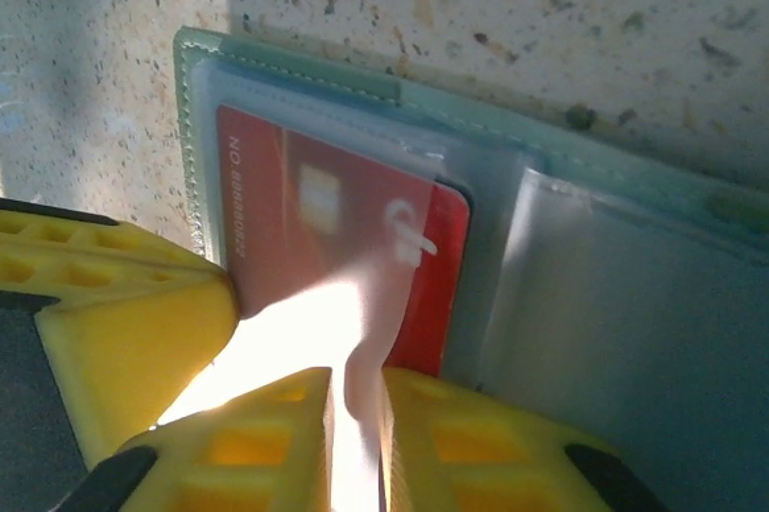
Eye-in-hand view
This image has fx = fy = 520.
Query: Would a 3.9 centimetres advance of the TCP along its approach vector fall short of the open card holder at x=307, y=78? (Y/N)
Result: N.
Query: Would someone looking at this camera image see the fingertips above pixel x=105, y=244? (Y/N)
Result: N.
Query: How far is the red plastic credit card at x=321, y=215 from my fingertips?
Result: 1.3 inches.
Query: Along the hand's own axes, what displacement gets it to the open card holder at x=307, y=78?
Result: Left 0.4 inches, up 2.0 inches, forward 1.0 inches.
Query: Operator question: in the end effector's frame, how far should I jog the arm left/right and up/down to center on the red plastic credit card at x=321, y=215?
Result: Left 0.2 inches, up 1.2 inches.
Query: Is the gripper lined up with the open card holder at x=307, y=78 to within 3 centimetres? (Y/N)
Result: N.
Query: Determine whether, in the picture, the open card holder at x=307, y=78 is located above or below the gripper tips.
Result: Above.
